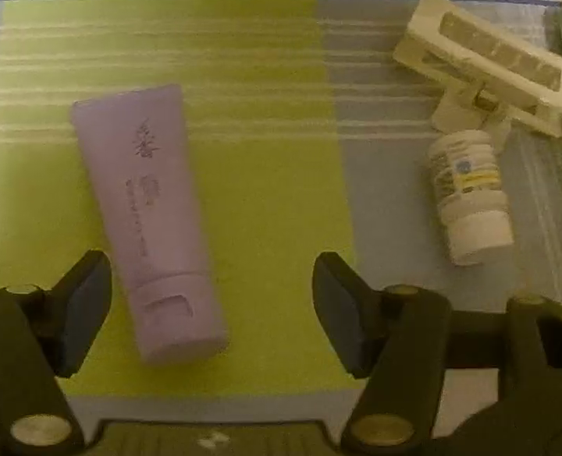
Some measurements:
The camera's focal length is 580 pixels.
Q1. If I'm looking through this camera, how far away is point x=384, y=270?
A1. about 22.1 cm

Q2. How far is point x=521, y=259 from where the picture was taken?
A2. about 23.1 cm

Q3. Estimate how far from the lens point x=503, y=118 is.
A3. about 23.2 cm

